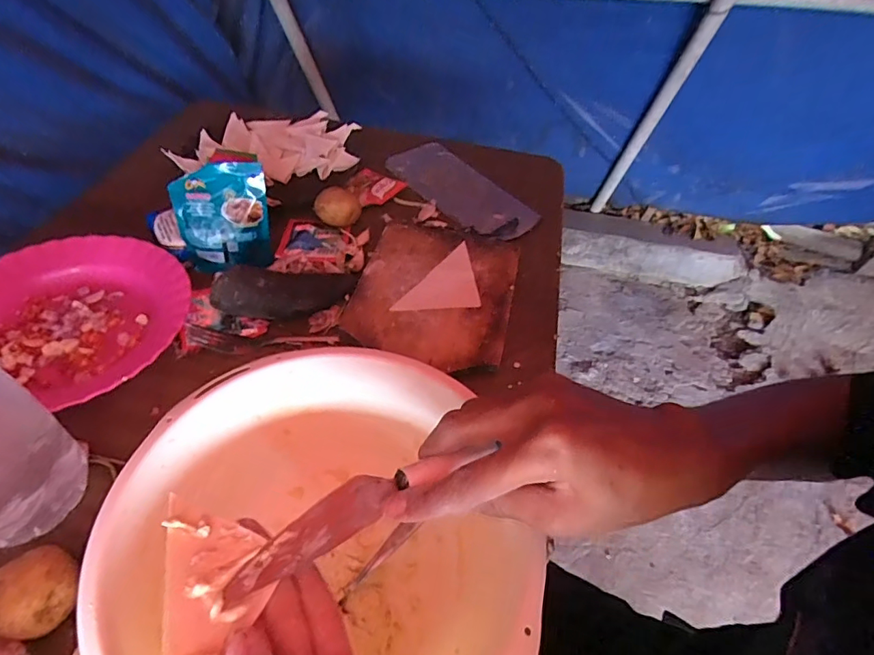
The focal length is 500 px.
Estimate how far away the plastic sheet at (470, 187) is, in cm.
67.6
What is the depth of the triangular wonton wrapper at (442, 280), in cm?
54.5
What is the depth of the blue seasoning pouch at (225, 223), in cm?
51.6
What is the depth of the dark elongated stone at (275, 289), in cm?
49.8
